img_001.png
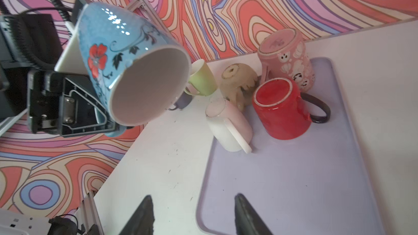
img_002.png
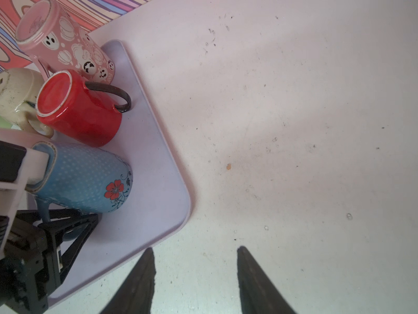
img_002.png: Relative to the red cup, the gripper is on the right.
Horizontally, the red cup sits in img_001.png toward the right.
